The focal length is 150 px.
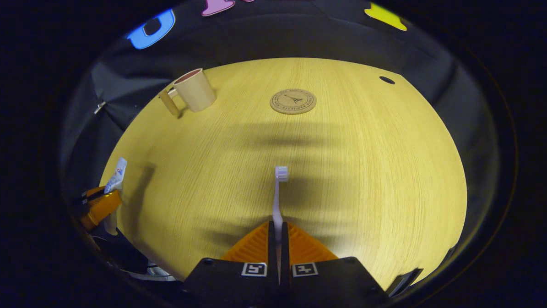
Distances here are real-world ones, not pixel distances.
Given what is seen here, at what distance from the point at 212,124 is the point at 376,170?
12.10 inches

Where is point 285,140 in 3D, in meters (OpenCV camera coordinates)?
(0.019, -0.025, 0.226)

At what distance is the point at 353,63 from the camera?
15.27 inches

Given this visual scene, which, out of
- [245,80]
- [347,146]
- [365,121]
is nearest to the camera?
[347,146]

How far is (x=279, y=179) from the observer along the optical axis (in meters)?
0.183

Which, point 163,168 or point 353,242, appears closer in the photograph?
point 353,242

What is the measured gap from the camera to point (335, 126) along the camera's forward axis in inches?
8.97

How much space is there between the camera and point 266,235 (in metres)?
0.109

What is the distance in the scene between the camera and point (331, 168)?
0.189 metres

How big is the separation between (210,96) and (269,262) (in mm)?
370

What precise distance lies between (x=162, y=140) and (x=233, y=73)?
33.5cm

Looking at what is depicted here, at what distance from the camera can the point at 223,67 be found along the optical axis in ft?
1.612

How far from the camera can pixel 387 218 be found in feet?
0.435

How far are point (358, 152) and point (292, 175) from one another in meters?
0.107

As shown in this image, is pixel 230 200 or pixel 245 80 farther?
pixel 245 80

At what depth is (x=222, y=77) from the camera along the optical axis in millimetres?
418

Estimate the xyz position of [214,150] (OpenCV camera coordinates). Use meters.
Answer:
(-0.101, -0.008, 0.237)

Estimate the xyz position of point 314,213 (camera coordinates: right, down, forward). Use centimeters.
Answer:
(4.9, 8.1, 15.9)

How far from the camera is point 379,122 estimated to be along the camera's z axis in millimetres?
220

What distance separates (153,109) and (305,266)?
678 mm

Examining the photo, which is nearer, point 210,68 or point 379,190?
point 379,190

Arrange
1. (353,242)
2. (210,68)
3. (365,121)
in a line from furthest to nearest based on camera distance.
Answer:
(210,68), (365,121), (353,242)

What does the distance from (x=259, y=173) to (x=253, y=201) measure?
0.045 meters
